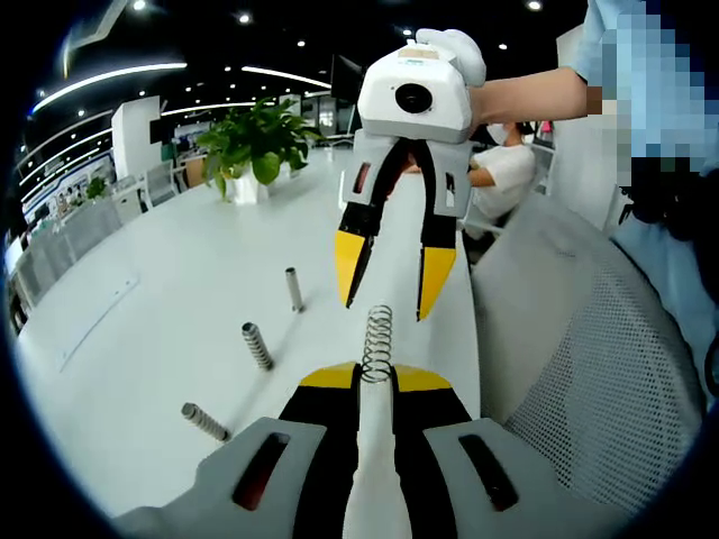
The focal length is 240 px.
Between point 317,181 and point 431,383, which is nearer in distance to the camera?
point 431,383

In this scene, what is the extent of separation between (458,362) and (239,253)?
39.0 centimetres

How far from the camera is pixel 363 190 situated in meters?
0.163

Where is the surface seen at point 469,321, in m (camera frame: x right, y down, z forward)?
(0.121, 0.071, 0.263)

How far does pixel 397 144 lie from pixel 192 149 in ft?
20.529

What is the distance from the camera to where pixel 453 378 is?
0.655 feet

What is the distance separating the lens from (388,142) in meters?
0.160

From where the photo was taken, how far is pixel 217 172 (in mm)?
555

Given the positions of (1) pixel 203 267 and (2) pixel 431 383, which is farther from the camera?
(1) pixel 203 267

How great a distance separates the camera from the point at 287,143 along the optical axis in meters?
0.568

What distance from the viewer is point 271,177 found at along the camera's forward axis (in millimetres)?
553

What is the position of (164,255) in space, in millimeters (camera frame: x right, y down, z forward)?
(-449, -16, 381)

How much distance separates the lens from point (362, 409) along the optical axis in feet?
0.580

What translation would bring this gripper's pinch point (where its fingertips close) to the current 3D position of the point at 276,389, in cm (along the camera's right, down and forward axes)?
(-8.9, 6.0, 7.2)

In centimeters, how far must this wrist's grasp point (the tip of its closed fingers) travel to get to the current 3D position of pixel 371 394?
9.5

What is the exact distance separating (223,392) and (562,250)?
37.0 cm

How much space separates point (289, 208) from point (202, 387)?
19.15 inches

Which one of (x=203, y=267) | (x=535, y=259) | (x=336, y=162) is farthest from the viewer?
(x=336, y=162)

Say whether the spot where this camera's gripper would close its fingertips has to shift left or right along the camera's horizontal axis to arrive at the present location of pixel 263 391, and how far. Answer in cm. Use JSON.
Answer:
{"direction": "left", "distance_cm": 10.2}

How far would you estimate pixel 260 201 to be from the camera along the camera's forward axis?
0.636 m

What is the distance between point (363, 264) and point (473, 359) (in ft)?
0.519

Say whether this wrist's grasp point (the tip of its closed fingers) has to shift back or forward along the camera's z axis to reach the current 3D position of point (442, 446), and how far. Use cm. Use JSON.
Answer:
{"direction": "back", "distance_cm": 6.7}

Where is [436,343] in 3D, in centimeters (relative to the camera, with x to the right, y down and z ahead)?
(7.3, 8.7, 23.9)

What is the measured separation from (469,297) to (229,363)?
30.5 cm

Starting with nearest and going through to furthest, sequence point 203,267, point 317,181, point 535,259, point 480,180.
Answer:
point 535,259 < point 203,267 < point 317,181 < point 480,180

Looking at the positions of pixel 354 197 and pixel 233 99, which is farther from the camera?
pixel 233 99

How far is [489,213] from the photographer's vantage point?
979 mm
